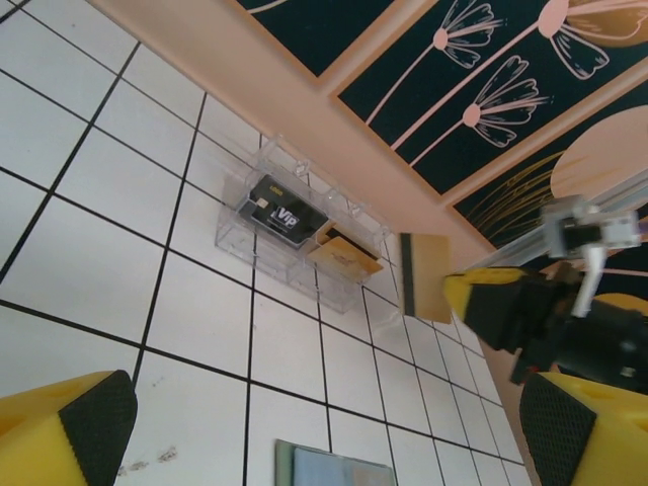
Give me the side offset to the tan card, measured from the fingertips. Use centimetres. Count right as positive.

9.2

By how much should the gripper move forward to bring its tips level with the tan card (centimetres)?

24.9

